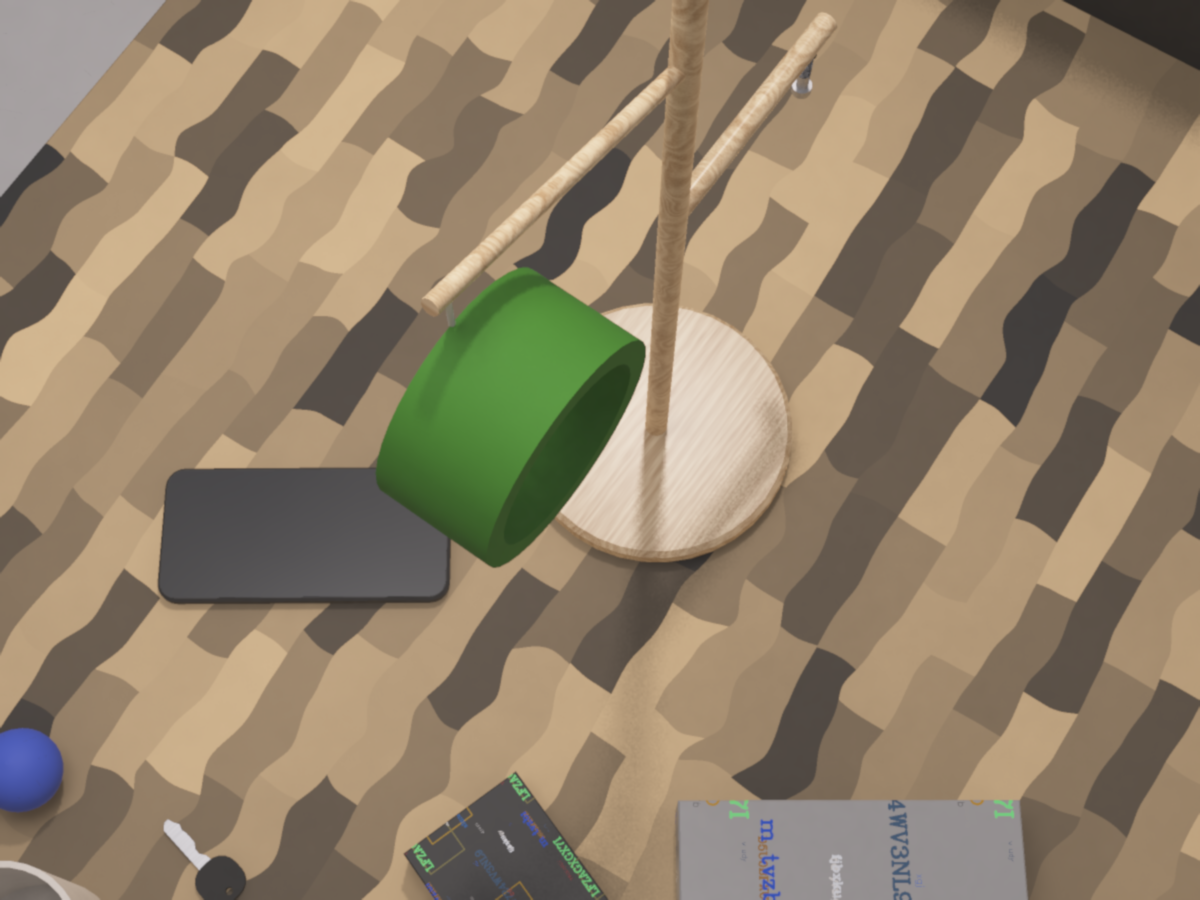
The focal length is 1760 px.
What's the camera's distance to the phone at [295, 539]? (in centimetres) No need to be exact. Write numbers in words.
Ninety-seven centimetres

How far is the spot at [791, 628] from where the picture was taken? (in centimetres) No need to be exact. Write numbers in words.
Ninety-six centimetres

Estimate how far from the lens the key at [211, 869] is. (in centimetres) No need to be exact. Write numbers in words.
Ninety-one centimetres

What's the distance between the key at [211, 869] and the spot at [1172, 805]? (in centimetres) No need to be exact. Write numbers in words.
Fifty centimetres

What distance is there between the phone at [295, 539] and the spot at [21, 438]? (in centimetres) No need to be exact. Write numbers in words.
Seventeen centimetres

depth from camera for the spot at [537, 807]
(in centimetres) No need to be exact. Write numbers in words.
Ninety centimetres

